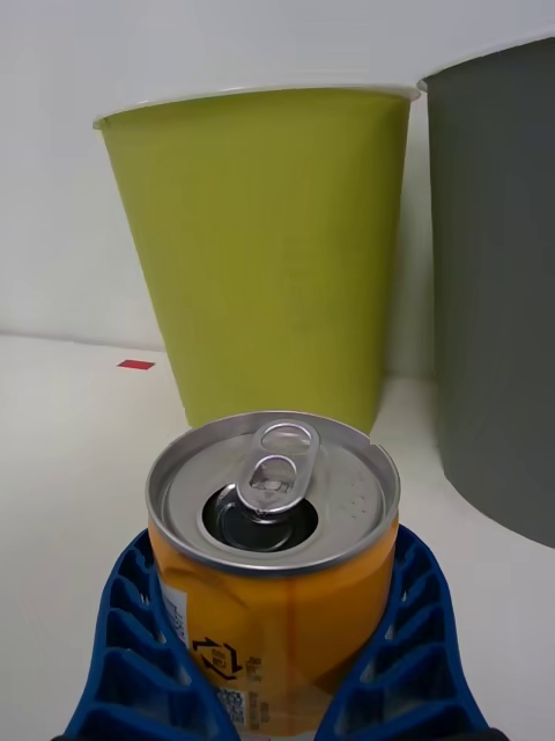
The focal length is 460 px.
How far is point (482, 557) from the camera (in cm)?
24.0
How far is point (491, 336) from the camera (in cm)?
21.9
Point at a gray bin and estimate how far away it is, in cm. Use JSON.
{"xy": [491, 137], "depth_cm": 18.0}
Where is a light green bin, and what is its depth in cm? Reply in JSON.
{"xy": [266, 248], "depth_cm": 24.9}
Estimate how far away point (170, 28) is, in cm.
38.6
